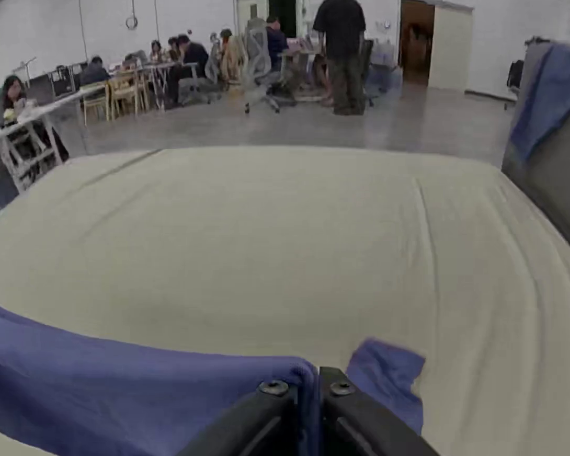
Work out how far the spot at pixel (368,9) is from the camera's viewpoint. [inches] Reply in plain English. The distance from the camera to the spot at pixel (368,9) is 199.4 inches.
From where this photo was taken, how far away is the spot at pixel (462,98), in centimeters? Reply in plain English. From the viewpoint of this photo, the spot at pixel (462,98) is 513.3 centimeters away.
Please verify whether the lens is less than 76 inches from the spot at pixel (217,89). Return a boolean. False
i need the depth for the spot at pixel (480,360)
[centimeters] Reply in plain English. The z-distance from the camera to the spot at pixel (480,360) is 35.1 centimeters.
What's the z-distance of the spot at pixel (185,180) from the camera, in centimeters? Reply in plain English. The distance between the lens and the spot at pixel (185,180) is 89.9 centimeters.
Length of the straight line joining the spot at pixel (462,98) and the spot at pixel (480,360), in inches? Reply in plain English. The distance of the spot at pixel (462,98) from the spot at pixel (480,360) is about 258.4 inches.
